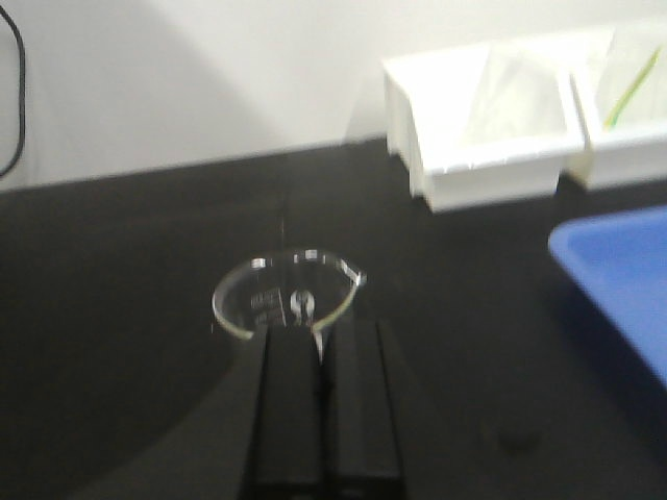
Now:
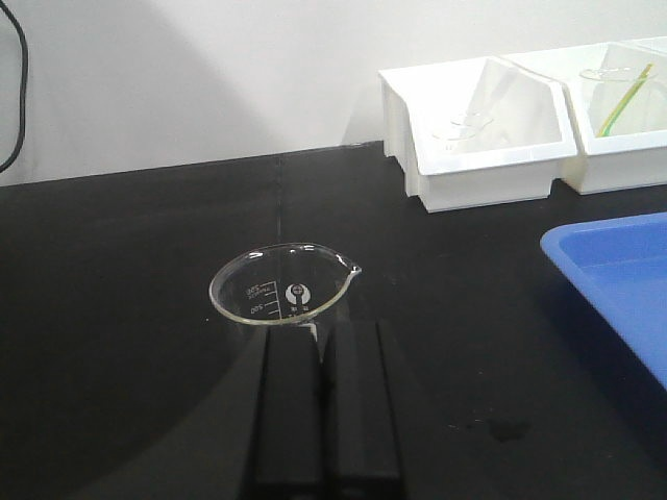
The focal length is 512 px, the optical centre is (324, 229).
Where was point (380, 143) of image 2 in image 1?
[384, 139]
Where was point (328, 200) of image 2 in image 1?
[332, 198]
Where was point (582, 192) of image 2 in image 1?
[589, 183]
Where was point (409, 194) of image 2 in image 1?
[413, 194]
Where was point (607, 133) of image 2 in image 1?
[614, 121]
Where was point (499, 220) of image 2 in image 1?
[505, 215]
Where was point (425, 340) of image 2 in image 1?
[431, 345]
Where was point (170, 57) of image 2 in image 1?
[168, 56]
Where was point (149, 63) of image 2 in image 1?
[147, 62]
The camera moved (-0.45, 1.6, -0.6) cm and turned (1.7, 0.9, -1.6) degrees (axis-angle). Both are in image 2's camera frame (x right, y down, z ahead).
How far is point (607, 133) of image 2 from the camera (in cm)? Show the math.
In image 1: (614, 121)
Lens distortion: small
Without the rotation = (614, 121) rotated by (-1.7, -0.9, 1.6) degrees = (605, 146)
Parallax in y = 146 - 133 = 13 px
Pixels from centre = 146 - 229 = -83 px
Depth = (focal length × move down - pixels from centre × move ahead) / parallax = (512 × 1.6 - (-83) × (-0.6)) / 13 = (819.2 - 49.8) / 13 = 769.4 / 13 = 59.2 cm
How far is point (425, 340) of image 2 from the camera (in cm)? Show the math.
In image 1: (431, 345)
Lens distortion: small
Without the rotation = (431, 345) rotated by (-1.7, -0.9, 1.6) degrees = (420, 364)
Parallax in y = 364 - 340 = 24 px
Pixels from centre = 364 - 229 = 135 px
Depth = (focal length × move down - pixels from centre × move ahead) / parallax = (512 × 1.6 - 135 × (-0.6)) / 24 = (819.2 - (-81)) / 24 = 900.2 / 24 = 37.5 cm
